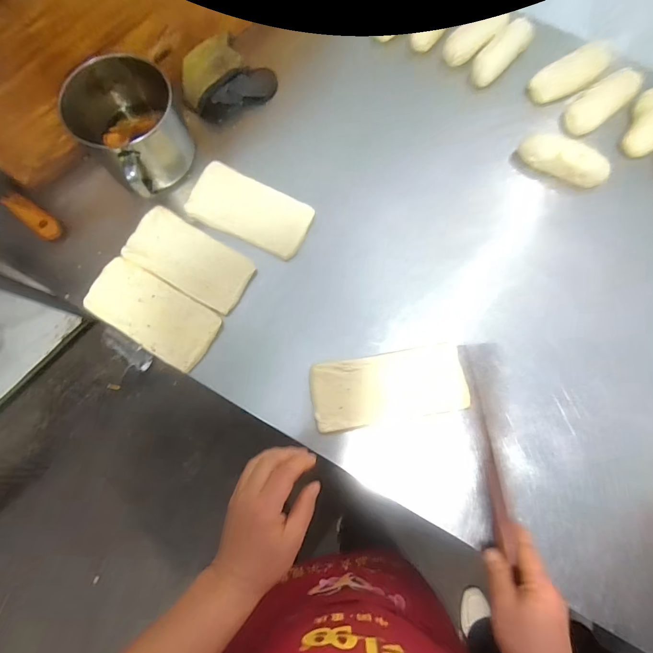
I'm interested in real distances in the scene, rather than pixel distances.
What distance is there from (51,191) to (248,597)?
23.87 inches

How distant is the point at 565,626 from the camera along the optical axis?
0.366 meters

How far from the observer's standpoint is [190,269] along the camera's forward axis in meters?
0.520

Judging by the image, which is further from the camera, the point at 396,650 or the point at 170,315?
the point at 170,315

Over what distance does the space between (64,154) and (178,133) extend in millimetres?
168

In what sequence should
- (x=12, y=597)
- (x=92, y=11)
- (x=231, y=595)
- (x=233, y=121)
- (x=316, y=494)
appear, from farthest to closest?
(x=12, y=597) → (x=233, y=121) → (x=92, y=11) → (x=316, y=494) → (x=231, y=595)

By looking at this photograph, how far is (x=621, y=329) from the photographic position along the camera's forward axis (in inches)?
20.43

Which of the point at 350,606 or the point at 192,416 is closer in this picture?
the point at 350,606

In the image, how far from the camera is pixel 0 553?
3.841 ft

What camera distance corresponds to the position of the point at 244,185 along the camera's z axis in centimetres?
55.8

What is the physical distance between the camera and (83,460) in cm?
122.9

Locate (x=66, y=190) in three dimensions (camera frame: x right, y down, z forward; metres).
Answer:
(-0.400, -0.210, 0.569)

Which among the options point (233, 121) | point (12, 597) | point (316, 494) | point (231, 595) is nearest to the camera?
point (231, 595)

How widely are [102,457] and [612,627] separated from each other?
53.46 inches

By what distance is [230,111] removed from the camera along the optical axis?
0.602m

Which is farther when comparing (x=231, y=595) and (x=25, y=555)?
(x=25, y=555)

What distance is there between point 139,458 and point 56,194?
974 mm

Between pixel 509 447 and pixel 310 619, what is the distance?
307 mm

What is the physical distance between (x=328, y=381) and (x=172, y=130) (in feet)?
1.396

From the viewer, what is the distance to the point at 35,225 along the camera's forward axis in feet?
1.728

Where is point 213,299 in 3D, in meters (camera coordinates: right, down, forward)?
(-0.156, -0.037, 0.510)

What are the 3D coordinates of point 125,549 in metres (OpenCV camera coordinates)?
(-0.651, 0.723, 1.198)

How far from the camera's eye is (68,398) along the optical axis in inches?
50.33
